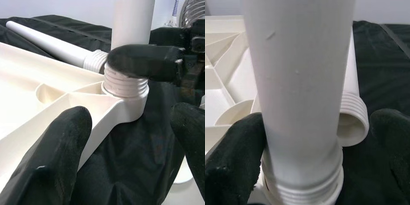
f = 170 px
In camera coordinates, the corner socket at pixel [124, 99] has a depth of 18 centimetres.
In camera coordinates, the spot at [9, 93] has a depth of 22 centimetres.
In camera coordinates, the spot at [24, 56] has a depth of 26 centimetres.
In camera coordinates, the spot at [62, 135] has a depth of 7 centimetres.
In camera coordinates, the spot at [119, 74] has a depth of 17 centimetres.
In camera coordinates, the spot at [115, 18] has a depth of 15 centimetres.
